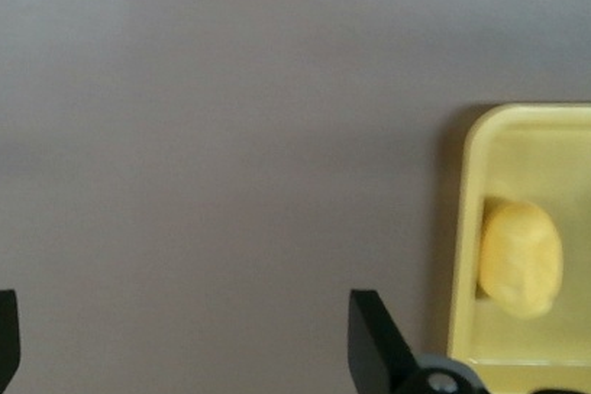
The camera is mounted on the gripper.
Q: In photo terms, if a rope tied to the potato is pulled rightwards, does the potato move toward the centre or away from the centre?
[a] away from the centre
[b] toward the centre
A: a
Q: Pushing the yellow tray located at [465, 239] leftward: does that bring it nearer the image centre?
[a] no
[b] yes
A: b
